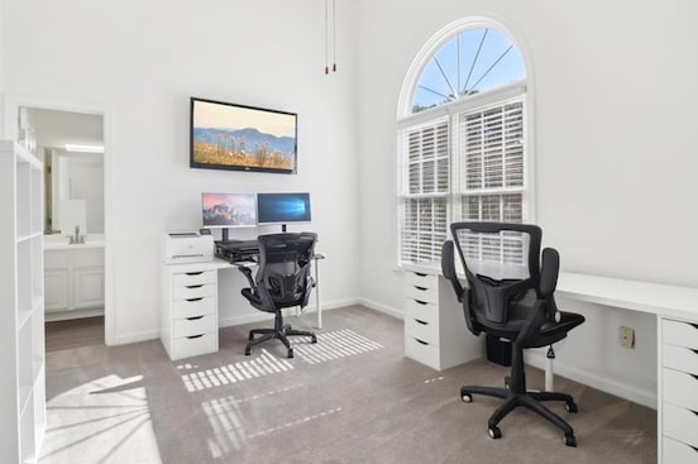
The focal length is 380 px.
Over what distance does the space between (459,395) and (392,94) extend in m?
3.13

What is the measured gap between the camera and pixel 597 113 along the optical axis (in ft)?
8.28

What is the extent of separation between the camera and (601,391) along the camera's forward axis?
8.39 feet

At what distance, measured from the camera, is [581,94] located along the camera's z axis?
2589mm

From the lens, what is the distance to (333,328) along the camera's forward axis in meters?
3.85

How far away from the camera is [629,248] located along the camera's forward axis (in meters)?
2.43

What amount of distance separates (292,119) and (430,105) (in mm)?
1498

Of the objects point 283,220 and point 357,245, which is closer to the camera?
point 283,220

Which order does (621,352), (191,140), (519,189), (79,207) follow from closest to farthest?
1. (621,352)
2. (519,189)
3. (191,140)
4. (79,207)

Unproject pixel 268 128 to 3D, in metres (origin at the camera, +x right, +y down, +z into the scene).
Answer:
(-0.88, -1.13, 4.01)

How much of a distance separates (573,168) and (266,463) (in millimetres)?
2620

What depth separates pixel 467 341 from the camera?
3005mm

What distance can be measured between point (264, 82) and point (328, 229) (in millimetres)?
1801

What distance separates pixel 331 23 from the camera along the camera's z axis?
4.50m

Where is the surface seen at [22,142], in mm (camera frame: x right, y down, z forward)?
(-2901, -797, 3183)

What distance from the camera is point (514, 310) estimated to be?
6.89ft

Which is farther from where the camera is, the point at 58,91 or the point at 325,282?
the point at 325,282

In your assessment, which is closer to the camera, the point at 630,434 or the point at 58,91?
the point at 630,434

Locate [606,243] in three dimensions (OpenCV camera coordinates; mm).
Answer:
(1668, 71, 2529)

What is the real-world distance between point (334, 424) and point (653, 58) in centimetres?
281

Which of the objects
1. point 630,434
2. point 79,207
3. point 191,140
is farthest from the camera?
point 79,207

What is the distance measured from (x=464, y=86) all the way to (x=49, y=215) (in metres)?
5.24

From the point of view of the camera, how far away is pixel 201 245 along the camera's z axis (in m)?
3.27
